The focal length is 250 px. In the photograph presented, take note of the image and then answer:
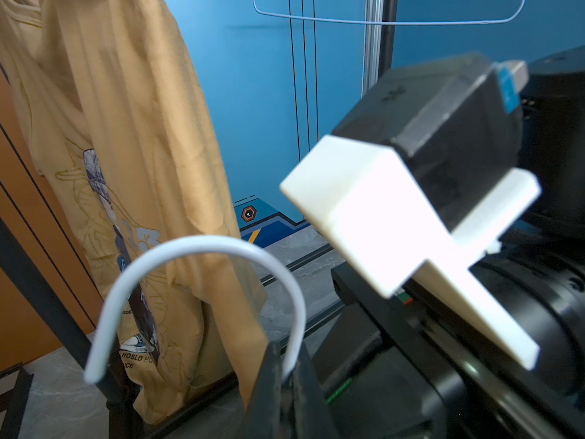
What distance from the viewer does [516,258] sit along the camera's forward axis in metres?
0.121

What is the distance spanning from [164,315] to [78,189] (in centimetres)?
25.9

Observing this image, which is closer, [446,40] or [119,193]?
[119,193]

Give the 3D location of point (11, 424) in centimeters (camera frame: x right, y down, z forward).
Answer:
(-43.1, 29.5, 37.3)

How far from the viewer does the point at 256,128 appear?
2.005 ft

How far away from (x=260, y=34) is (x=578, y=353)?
0.645m

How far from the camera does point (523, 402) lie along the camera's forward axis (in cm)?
7.8

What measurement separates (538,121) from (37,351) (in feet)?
2.572

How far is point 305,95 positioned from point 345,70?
0.158m

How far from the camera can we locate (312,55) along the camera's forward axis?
631 millimetres

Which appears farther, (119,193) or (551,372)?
(119,193)

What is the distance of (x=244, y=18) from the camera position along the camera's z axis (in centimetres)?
50.8

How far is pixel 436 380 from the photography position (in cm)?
8.4

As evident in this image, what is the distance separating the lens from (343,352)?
0.335 feet

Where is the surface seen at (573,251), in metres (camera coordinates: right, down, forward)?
(0.125, 0.013, 0.112)

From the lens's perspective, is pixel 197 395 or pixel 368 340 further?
pixel 197 395

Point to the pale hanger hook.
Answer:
(191,244)

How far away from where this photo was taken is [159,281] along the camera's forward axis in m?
0.245
